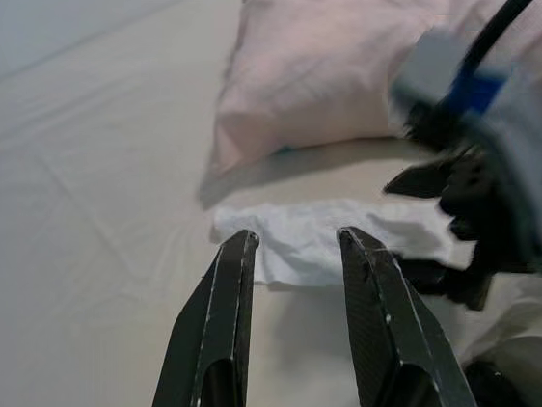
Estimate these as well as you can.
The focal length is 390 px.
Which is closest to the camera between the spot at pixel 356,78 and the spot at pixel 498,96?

The spot at pixel 498,96.

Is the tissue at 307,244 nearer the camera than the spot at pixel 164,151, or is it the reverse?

The tissue at 307,244.

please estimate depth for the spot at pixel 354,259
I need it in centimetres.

9.4 centimetres.

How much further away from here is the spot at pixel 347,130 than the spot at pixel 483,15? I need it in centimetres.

7.1 centimetres.

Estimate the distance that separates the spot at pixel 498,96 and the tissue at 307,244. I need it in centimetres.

19.5 centimetres.

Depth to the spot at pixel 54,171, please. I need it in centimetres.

51.7 centimetres.

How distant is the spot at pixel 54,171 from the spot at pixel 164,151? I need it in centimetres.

16.1 centimetres.

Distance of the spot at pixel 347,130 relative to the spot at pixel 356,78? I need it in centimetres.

5.5 centimetres.

